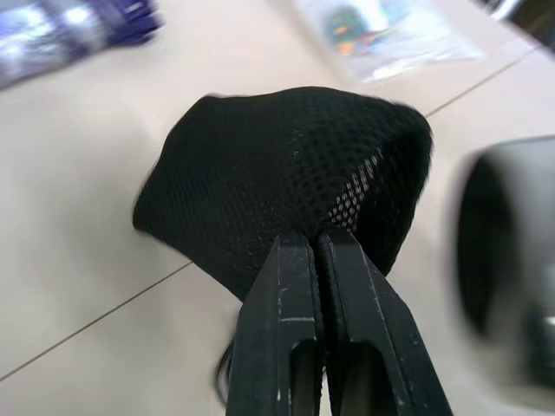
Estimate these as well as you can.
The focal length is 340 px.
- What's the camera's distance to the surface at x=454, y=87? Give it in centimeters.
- 39 centimeters
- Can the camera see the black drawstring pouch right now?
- yep
